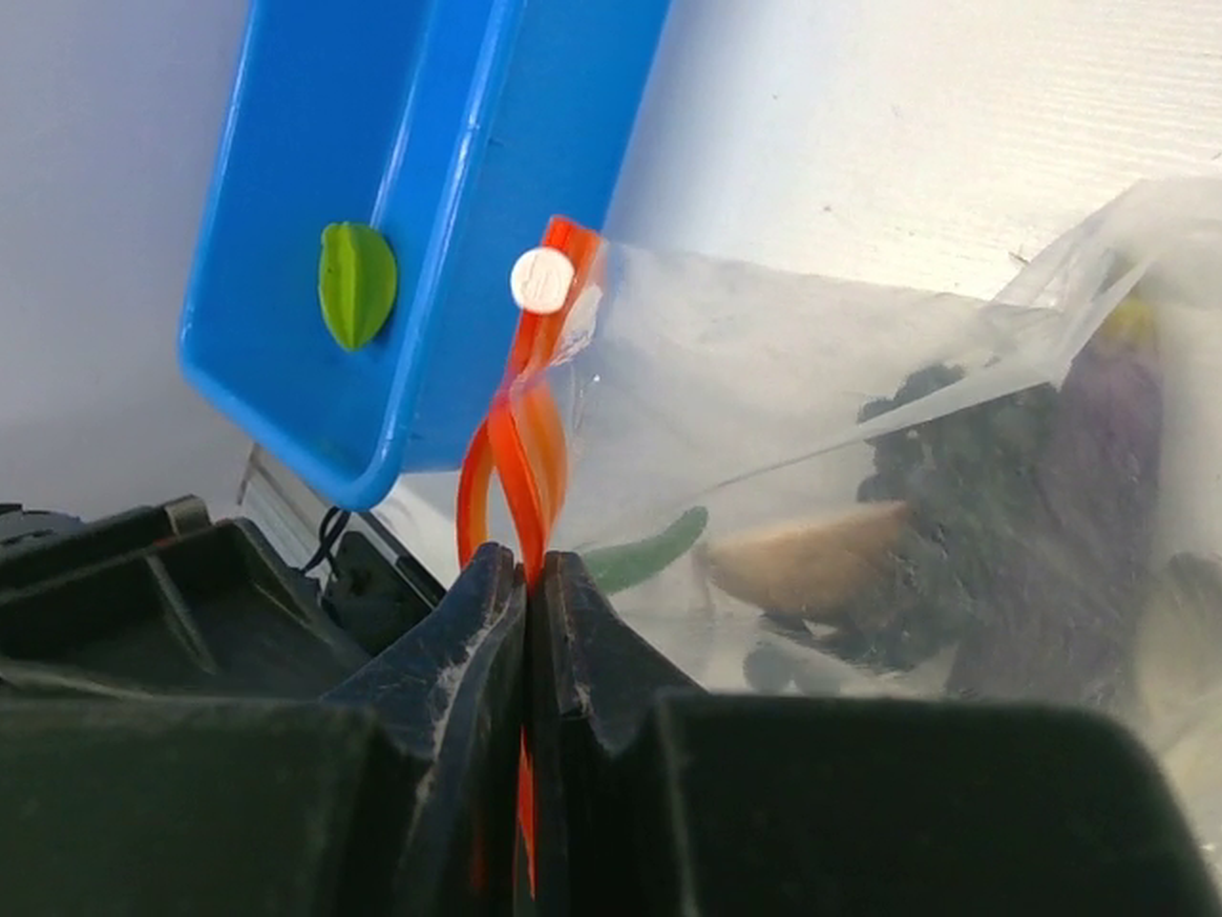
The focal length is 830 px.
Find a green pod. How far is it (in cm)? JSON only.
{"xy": [356, 253], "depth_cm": 59.5}
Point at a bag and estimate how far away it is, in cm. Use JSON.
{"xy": [896, 491], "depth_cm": 34.8}
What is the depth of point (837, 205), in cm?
37.5
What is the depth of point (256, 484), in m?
0.770
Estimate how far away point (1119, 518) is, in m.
0.290
